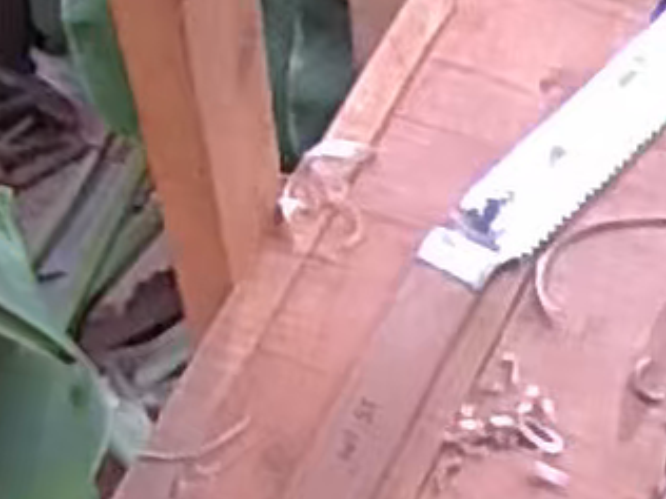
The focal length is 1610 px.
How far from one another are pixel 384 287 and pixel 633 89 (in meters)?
0.145

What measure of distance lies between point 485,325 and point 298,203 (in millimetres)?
95

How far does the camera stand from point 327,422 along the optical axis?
628mm

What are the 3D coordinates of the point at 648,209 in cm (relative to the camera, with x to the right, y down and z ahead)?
(13.3, -1.7, 68.0)

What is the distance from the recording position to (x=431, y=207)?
0.674 meters

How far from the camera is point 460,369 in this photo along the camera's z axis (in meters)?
0.644

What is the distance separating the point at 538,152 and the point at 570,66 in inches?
2.16

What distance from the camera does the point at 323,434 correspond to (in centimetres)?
62.5

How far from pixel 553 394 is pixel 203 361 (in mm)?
141

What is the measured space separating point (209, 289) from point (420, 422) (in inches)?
4.22

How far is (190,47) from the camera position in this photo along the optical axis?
544 mm

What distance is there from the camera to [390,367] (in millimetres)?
639

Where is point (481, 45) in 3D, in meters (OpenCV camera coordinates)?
(0.066, -0.091, 0.721)

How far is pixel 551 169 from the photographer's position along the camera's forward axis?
26.97 inches

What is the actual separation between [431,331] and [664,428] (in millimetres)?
100

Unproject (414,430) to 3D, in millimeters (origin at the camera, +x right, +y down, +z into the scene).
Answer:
(32, 71, 629)

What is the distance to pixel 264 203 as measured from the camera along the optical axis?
658mm

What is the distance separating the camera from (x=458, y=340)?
64.7cm
